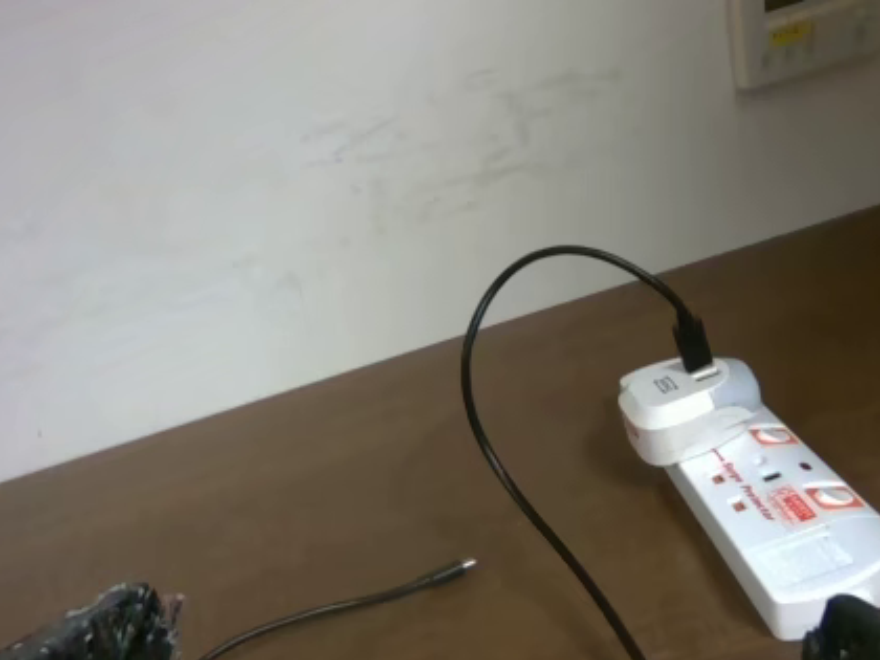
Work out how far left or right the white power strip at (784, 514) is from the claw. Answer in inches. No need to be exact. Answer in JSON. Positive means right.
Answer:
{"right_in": 5}
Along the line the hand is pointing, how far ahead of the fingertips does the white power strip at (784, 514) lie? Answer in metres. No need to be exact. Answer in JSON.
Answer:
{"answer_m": 0.18}
